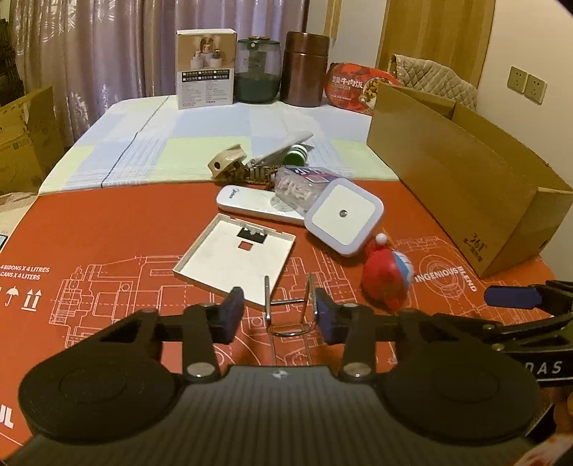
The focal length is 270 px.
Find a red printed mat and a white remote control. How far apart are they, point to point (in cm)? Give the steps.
Red printed mat: pixel (107, 229), depth ≈ 25.5 cm
White remote control: pixel (258, 206), depth ≈ 28.8 cm
Difference across the image ≈ 17.0 cm
Depth difference = 28.8 - 25.5 = 3.3 cm
Distance = sqrt(difference across the image^2 + depth difference^2) = sqrt(17.0^2 + 3.3^2) = 17.3 cm
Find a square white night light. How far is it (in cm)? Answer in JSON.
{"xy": [344, 215], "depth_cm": 25.0}
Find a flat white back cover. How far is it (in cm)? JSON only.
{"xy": [238, 258], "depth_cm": 24.6}
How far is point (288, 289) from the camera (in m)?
0.226
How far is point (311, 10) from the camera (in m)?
1.042
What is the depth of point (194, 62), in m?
0.479
